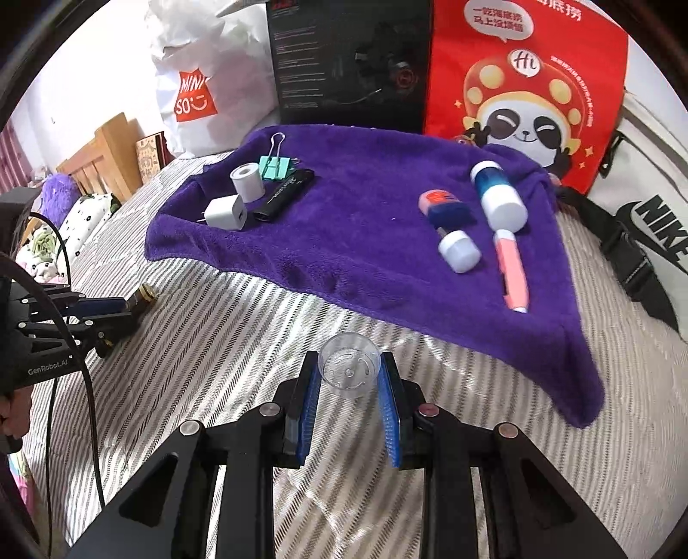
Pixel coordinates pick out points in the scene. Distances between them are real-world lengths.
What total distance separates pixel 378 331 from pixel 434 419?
8.9 centimetres

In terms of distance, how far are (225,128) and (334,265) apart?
33.0 cm

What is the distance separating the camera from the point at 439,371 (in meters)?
0.140

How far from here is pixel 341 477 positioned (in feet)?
0.357

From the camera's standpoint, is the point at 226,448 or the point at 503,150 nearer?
the point at 226,448

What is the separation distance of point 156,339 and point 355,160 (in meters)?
0.267

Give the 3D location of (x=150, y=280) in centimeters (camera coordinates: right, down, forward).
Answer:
(-18.5, -1.1, 19.5)

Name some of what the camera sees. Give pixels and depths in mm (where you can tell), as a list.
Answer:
- pink-blue eraser (445, 207): 188 mm
- pink pen (511, 274): 159 mm
- wooden headboard (106, 158)
- black stick (284, 195): 225 mm
- blue-and-white bottle (499, 195): 179 mm
- red panda bag (523, 85)

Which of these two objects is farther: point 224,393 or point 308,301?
point 308,301

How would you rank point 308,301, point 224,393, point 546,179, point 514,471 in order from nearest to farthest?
point 514,471
point 224,393
point 308,301
point 546,179

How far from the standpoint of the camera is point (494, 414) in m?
0.121

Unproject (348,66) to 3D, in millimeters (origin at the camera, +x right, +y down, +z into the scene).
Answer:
(-2, -277, 237)

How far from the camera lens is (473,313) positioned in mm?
123

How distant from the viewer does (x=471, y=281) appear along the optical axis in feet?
0.558

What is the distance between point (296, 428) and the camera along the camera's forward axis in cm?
6.8

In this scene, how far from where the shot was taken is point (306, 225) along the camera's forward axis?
21.2cm

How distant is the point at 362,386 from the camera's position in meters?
0.118

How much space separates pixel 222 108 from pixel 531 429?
0.465 meters
